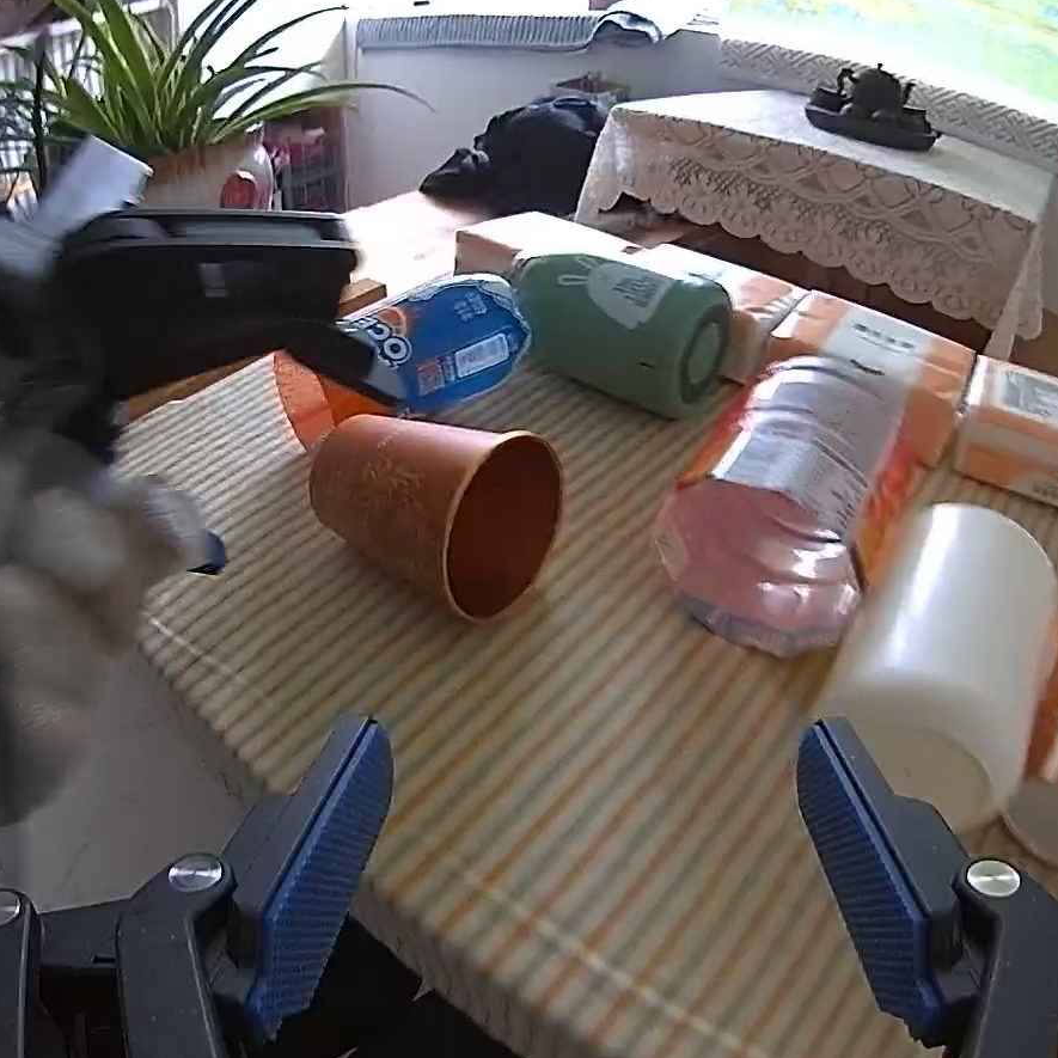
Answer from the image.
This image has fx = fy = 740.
shallower of the potted plant at 179,108 and the white cylindrical cup at 936,674 ... the white cylindrical cup
the green bottle at 637,334 aperture needed ... 7.0 cm
estimated 3D distance, the green bottle at 637,334 to the white cylindrical cup at 936,674 ... 22.8 cm
the green bottle at 637,334 distance from lens ... 35.5 cm
